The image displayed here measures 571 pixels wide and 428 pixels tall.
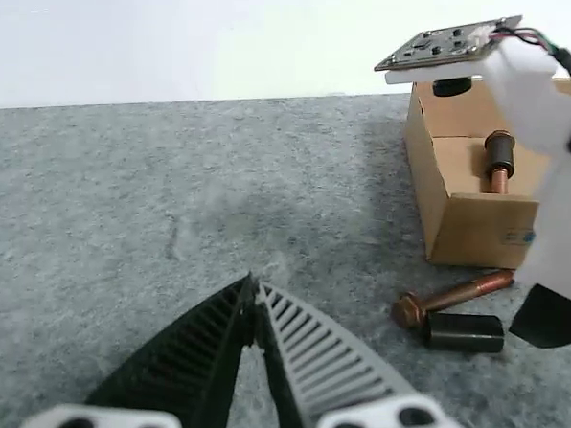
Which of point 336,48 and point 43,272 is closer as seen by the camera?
point 43,272

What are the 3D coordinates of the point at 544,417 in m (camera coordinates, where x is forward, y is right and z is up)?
(0.187, 0.113, -0.089)

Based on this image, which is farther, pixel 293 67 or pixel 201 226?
pixel 293 67

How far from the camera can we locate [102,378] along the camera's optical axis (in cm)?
21.2

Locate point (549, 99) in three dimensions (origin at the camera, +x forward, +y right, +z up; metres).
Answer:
(0.150, 0.091, 0.039)

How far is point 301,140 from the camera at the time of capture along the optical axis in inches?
14.70

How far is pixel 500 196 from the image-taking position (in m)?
0.222

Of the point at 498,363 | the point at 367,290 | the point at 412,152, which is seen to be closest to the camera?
the point at 498,363

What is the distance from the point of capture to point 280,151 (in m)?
0.362

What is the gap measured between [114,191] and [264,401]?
206 mm

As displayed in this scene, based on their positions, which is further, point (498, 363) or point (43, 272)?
point (43, 272)

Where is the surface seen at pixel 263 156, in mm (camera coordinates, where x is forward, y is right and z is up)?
(357, -18, 48)

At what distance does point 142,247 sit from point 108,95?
23.0 centimetres

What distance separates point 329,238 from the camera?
278mm

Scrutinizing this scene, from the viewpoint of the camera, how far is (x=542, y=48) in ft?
0.506

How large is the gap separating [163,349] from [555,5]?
1.436 feet

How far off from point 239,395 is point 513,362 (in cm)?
13.2

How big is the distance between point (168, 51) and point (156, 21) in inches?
1.07

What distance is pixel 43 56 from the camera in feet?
1.365

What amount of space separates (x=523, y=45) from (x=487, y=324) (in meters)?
0.125

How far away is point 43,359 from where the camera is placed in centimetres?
22.1

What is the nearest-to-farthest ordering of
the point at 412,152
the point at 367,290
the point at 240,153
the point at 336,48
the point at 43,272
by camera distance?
the point at 367,290 < the point at 43,272 < the point at 412,152 < the point at 240,153 < the point at 336,48

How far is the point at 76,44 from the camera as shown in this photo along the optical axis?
0.408 metres
